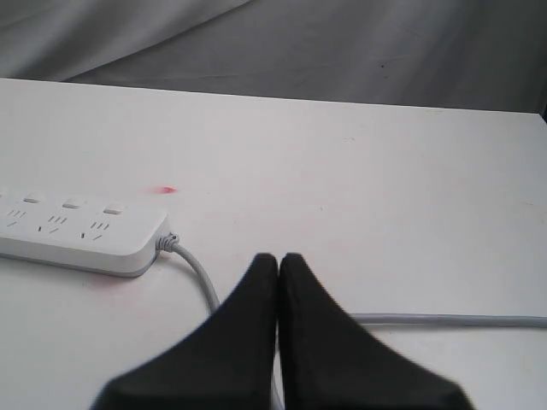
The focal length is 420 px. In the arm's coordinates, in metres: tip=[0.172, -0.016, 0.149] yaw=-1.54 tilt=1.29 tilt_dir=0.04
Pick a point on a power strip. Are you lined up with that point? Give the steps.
Power strip: at (99, 235)
Spot straight below the gripper: below the picture
Offset right in the picture ≈ -0.146 m
Offset up in the picture ≈ 0.183 m
Picture right, in the arm's axes = (cos(yaw), sin(yaw)) = (cos(-1.54), sin(-1.54)) = (0.031, -1.000)
Picture up, in the arm's axes = (-sin(yaw), cos(yaw)) = (1.000, 0.031)
Move = offset right * picture right + offset up * picture up = -0.146 * (0.031, -1.000) + 0.183 * (1.000, 0.031) = (0.178, 0.152) m
Target = tip + move = (0.172, -0.016) + (0.178, 0.152) = (0.350, 0.136) m
Distance to move = sqrt(0.178^2 + 0.152^2) = 0.234 m
Lined up (within 0.02 m)? 0.234 >= 0.02, so no
